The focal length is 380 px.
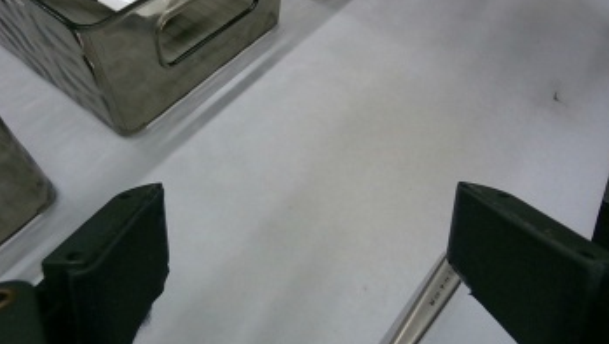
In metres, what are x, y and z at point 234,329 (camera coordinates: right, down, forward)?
(-0.032, 0.071, 0.169)

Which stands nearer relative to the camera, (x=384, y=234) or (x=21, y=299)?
(x=21, y=299)

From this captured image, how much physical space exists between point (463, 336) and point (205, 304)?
12.3 centimetres

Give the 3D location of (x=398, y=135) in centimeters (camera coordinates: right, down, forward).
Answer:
(5.9, -2.3, 24.5)

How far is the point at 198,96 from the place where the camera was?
0.785ft

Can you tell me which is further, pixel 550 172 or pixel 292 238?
pixel 550 172

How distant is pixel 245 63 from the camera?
0.856 ft

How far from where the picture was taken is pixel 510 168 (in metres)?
0.24

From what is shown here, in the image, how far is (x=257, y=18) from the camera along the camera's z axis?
0.838 feet

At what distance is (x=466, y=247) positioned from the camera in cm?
9.5

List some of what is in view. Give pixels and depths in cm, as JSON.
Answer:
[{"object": "metal utensil handle", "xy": [412, 325], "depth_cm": 18.1}]

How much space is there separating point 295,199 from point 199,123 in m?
0.08

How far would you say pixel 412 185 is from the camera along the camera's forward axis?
226 mm

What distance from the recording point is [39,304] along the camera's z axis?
0.06 m

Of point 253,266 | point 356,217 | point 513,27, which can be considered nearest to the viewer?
point 253,266

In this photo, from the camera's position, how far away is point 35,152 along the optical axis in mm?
202

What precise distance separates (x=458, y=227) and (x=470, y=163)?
0.517 feet

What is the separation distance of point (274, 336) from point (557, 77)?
28.0 centimetres
